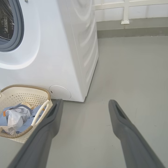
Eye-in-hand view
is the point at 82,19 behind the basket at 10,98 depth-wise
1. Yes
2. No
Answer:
2
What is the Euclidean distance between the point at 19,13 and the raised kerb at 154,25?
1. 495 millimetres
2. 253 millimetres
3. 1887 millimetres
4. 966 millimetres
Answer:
4
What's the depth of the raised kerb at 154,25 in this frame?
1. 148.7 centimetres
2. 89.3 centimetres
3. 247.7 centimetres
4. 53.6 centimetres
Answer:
2
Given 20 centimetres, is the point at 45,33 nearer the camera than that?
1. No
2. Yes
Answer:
1
